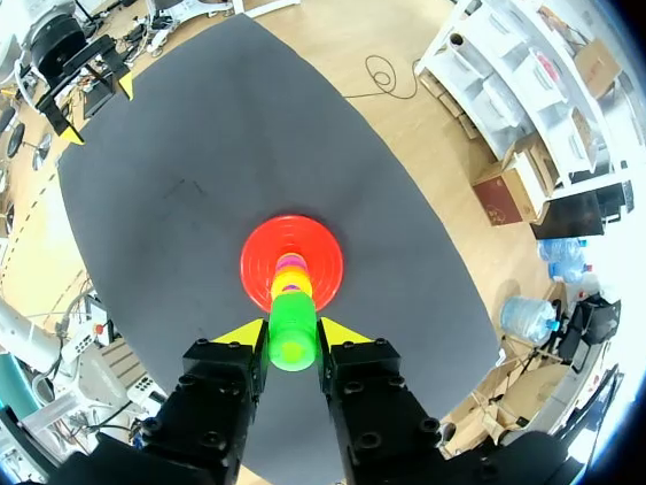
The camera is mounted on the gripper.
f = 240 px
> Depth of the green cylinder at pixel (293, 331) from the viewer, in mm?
124mm
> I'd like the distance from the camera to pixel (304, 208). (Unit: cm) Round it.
42cm
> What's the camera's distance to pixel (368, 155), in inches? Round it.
17in
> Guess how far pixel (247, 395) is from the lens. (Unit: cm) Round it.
8cm
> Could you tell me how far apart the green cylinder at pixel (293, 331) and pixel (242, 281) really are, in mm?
288mm
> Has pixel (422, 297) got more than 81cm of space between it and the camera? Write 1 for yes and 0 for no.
0
